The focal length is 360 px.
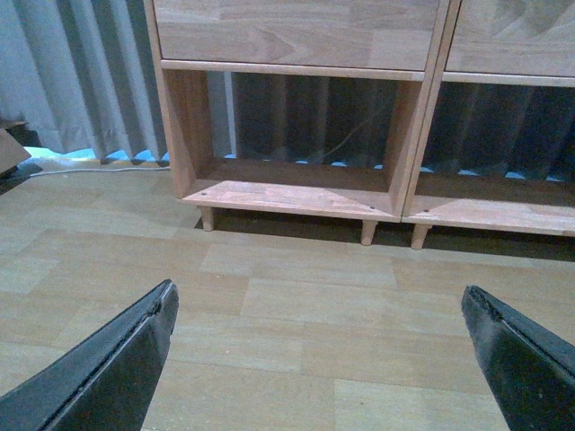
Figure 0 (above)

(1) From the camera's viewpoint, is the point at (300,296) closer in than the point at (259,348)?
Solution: No
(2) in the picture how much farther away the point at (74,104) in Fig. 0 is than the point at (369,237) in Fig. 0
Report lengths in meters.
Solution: It's 0.266 m farther away.
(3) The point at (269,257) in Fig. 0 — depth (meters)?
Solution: Around 0.973 m.
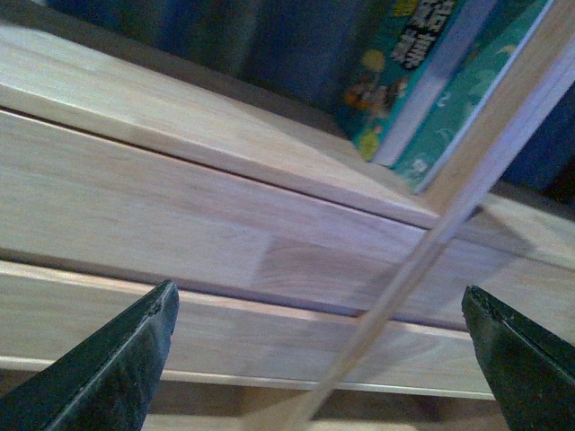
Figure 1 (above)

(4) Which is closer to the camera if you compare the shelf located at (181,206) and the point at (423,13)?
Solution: The shelf located at (181,206) sits closer.
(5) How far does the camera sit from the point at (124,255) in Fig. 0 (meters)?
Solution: Looks like 0.962 m.
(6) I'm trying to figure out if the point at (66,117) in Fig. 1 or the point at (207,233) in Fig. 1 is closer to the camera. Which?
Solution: The nearer one is the point at (66,117) in Fig. 1.
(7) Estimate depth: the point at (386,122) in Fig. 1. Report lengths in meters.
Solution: Around 0.427 m.
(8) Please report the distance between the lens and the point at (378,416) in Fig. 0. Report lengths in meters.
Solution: 0.606 m or so.
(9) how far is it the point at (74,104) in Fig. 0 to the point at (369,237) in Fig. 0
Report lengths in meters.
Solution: Estimated: 1.129 m.
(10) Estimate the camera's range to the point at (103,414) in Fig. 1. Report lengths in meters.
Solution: It's about 0.068 m away.
